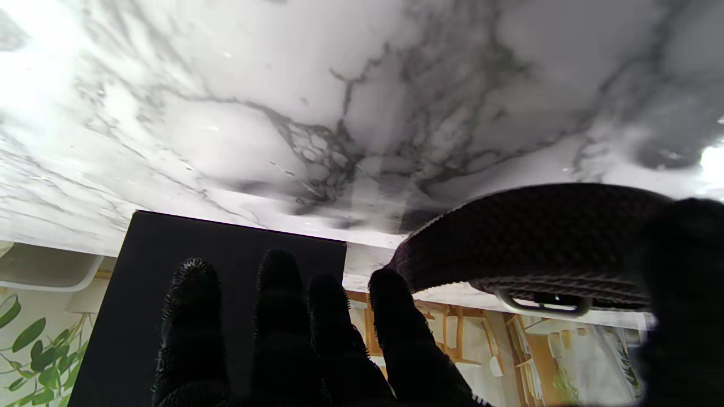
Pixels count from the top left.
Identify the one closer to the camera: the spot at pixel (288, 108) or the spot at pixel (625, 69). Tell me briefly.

The spot at pixel (625, 69) is nearer.

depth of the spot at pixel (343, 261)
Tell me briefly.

That's 21.7 cm.

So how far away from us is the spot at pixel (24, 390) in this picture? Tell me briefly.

About 47.3 cm.

